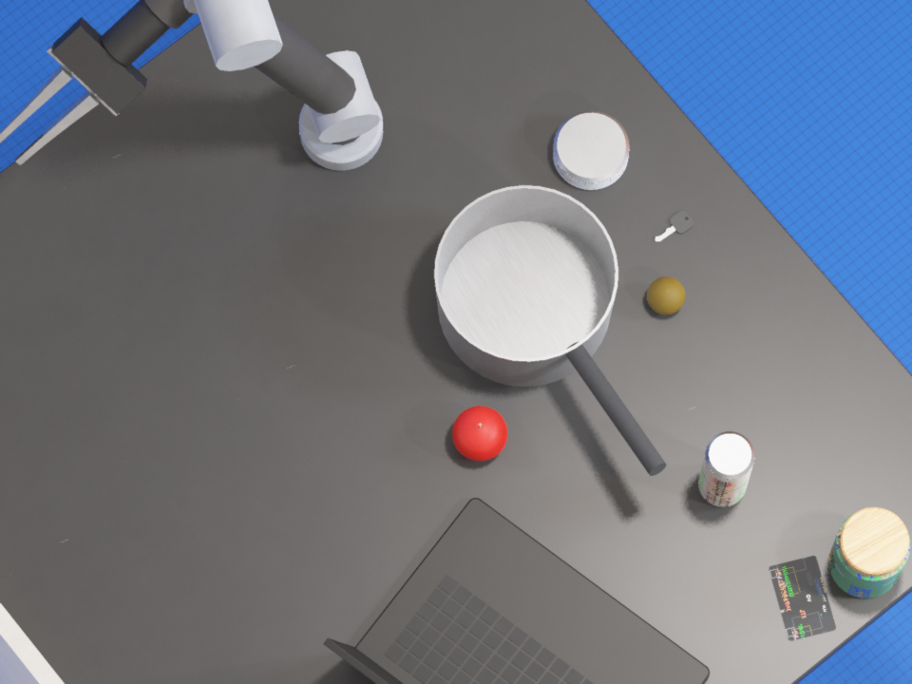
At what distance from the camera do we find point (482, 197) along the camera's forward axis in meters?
4.53

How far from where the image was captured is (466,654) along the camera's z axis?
4.49 meters

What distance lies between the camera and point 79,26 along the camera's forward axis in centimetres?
430.1

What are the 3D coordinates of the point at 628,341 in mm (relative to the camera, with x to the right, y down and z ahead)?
(192, -1, 4600)

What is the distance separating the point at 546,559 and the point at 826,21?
1415 mm

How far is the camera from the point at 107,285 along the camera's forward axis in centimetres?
461.7

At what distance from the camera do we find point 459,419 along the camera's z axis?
14.858ft

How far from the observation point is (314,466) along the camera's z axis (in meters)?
4.56

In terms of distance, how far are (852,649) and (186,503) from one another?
4.063ft

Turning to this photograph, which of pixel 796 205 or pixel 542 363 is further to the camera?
pixel 796 205

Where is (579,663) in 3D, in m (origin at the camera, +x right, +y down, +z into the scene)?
(0.134, 0.349, 4.487)

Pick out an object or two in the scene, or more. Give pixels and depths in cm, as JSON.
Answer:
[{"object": "pot", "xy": [533, 295], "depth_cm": 461.0}]

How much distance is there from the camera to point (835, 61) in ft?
18.62

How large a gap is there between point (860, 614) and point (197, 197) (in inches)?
34.39

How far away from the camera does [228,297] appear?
4613mm

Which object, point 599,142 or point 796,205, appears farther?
point 796,205

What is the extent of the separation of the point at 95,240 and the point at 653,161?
0.63 m
